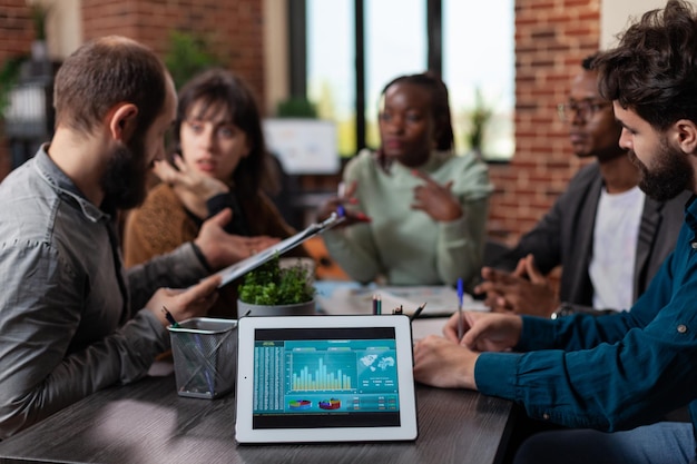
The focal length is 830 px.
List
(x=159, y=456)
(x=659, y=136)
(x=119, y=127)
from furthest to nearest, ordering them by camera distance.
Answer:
(x=119, y=127), (x=659, y=136), (x=159, y=456)

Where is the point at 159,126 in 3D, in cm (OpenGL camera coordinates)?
(-40, 22, -176)

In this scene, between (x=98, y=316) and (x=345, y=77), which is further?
(x=345, y=77)

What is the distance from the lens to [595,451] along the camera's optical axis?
158 centimetres

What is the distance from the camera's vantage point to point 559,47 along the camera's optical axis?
4.94 meters

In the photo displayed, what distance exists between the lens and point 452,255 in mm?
2451

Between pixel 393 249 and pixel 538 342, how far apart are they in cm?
99

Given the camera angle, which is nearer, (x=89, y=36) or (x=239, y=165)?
(x=239, y=165)

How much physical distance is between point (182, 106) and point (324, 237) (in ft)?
1.89

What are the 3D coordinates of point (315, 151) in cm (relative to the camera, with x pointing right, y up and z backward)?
(-23, 57, -591)

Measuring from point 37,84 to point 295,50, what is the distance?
240 cm

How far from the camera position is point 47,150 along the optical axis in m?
1.66

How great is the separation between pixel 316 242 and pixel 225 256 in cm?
276

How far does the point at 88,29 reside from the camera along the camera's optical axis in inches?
209

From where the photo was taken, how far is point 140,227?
2.22 metres

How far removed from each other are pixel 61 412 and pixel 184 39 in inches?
164

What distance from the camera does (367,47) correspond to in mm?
6117

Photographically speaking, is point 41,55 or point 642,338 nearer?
point 642,338

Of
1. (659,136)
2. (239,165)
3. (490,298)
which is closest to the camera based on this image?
(659,136)

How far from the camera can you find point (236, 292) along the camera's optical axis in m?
1.98

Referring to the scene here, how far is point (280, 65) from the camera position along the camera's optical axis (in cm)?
639

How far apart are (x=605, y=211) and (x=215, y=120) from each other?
46.0 inches

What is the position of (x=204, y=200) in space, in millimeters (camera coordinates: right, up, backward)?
(-396, 86, -2287)
